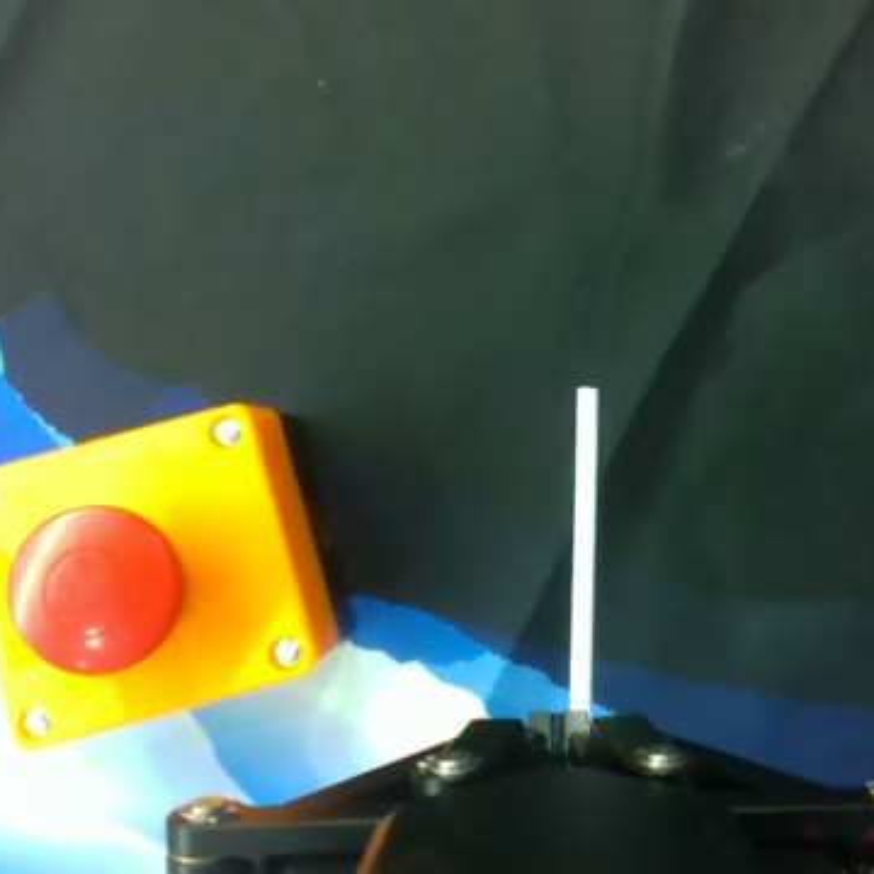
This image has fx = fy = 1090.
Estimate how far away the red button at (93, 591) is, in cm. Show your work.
Actual size ≈ 3.7 cm
Edge pixels: (10, 591), (180, 591)
Apparent size = 180 - 10 = 170 px
Depth = focal length · actual size / apparent size = 1090 · 3.7 / 170 = 23.7 cm
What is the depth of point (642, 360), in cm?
34.4
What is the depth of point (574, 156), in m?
0.344
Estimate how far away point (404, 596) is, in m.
0.339
